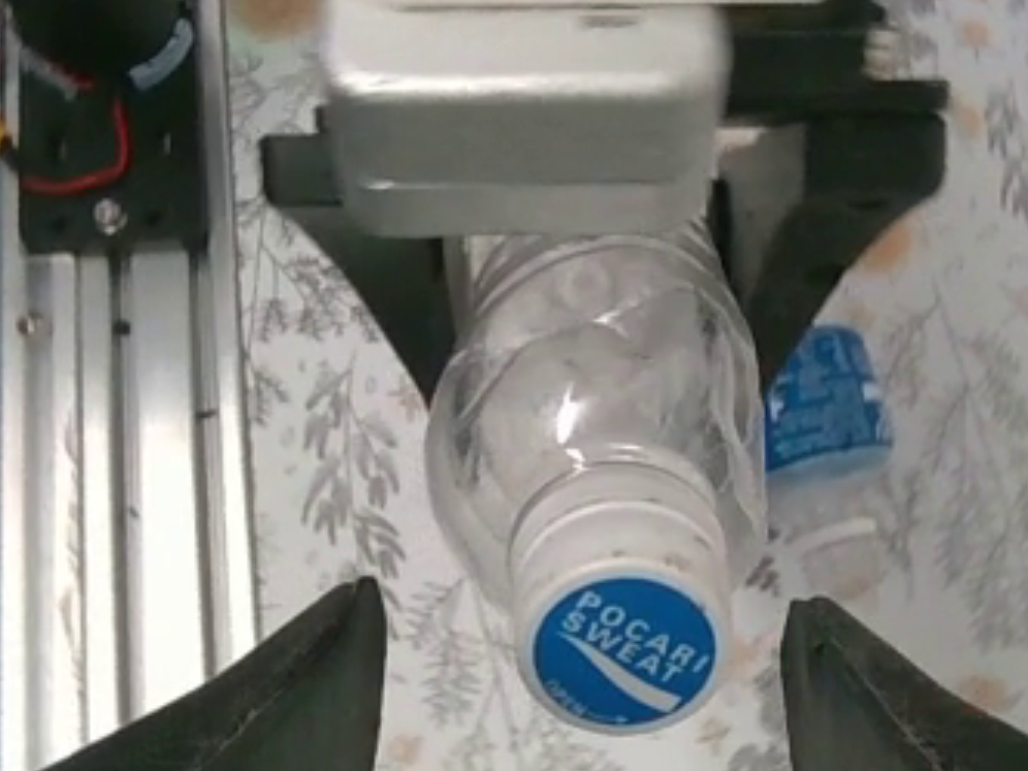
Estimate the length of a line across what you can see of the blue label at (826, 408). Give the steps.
Actual size ~ 4.7 cm
Edges: (826, 326), (826, 456)
Size in the image = 456 - 326 = 130 px
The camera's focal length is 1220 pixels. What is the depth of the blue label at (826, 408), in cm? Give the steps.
Distance = focal length * actual size / size in the image = 1220 * 4.7 / 130 = 44.1 cm
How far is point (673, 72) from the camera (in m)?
0.122
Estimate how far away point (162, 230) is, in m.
0.471
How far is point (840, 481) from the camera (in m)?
0.434
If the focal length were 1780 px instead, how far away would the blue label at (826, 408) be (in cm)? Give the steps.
Distance = focal length * actual size / size in the image = 1780 * 4.7 / 130 = 64.4 cm
